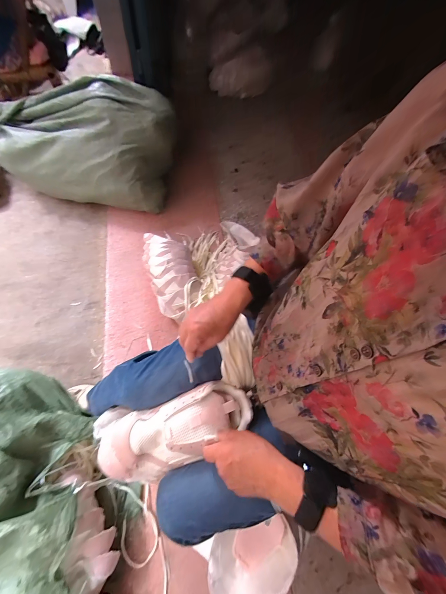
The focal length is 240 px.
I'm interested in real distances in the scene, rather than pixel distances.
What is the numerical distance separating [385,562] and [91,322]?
3.135 feet

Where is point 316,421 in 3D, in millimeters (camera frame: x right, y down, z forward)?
(117, 158, 302)

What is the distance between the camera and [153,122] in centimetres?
93.6

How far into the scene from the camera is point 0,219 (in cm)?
107.2

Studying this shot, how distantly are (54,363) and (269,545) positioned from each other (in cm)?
81.1

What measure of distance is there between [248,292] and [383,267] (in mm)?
186

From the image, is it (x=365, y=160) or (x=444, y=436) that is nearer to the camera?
(x=444, y=436)

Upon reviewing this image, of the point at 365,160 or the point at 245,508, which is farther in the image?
the point at 245,508

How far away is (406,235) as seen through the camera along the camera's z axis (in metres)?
0.19

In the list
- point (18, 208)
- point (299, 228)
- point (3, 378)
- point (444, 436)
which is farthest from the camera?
point (18, 208)

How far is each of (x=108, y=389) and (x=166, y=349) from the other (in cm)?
20.3

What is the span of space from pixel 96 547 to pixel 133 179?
1.11 meters

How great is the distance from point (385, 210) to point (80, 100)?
3.818 feet

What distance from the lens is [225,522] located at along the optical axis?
0.35 meters

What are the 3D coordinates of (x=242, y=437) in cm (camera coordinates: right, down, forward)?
(2.8, 19.7, 33.7)

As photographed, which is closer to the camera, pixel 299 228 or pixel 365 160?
pixel 365 160

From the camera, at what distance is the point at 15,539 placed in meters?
0.48

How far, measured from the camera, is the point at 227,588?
0.48 meters

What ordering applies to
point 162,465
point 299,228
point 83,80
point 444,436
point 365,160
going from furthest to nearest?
point 83,80, point 162,465, point 299,228, point 365,160, point 444,436

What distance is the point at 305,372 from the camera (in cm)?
30.2

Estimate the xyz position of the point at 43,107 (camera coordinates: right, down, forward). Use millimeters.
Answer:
(-696, -733, 928)

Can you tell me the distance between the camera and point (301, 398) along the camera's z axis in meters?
0.32

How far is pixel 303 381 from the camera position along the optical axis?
302 mm
